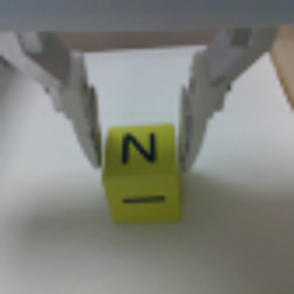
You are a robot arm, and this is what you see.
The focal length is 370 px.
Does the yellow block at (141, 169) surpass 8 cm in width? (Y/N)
N
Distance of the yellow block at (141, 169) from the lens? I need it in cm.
The camera is 16.2 cm from the yellow block at (141, 169).
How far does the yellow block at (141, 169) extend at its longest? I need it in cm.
4.7 cm or so.
